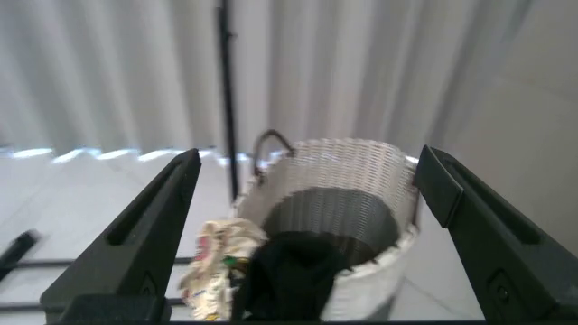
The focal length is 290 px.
1. Of the surface at <344, 305> and the surface at <461, 86>, which lies nearer to the camera?
The surface at <344, 305>
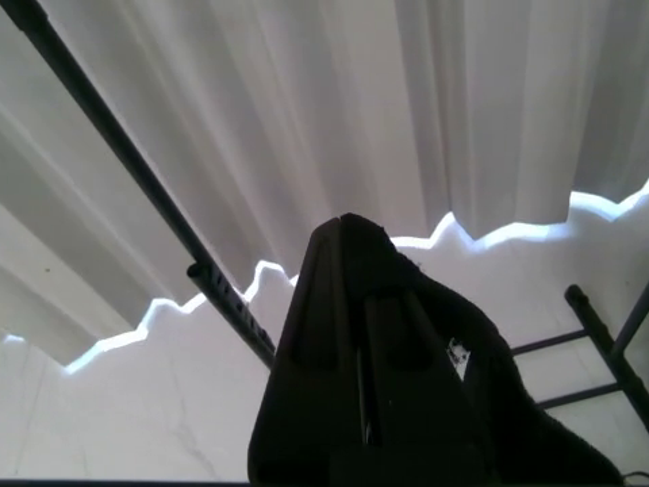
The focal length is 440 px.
2. Of the surface at <342, 87> and the surface at <598, 340>, which lies nearer to the camera?
The surface at <342, 87>
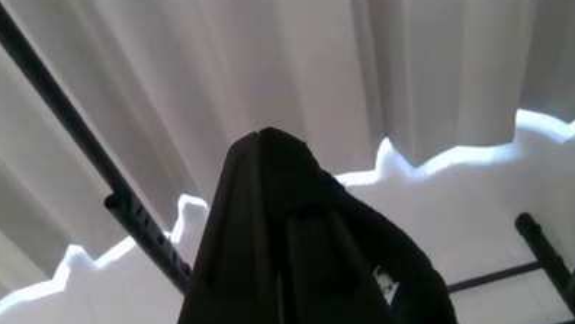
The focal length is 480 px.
3. Of the surface at <559, 157> and the surface at <173, 92>, which lies nearer to the camera?
The surface at <173, 92>
